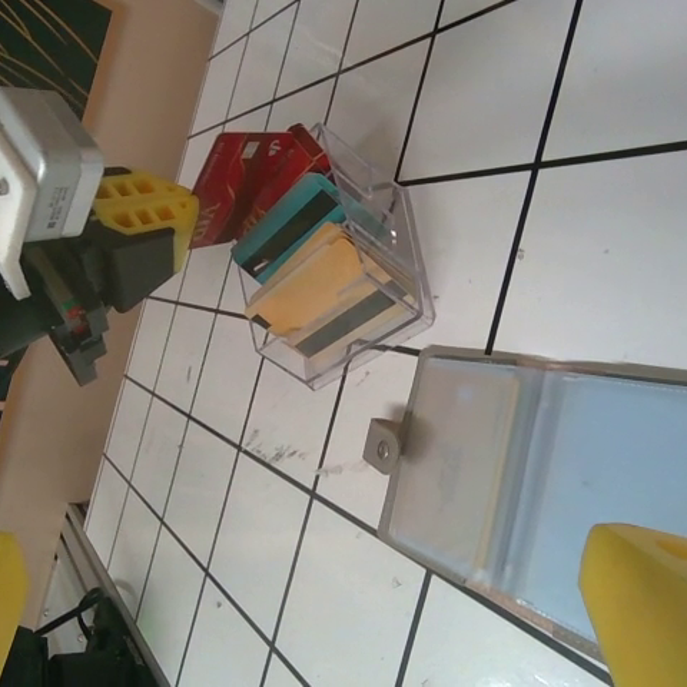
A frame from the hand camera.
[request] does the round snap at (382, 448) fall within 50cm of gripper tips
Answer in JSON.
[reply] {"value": true}
